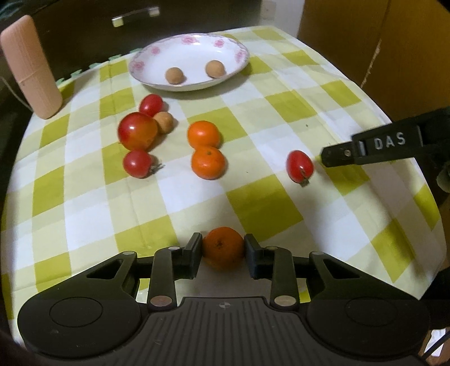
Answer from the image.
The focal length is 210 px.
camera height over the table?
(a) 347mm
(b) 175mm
(b)
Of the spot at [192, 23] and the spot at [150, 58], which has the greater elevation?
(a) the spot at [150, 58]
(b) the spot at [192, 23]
(b)
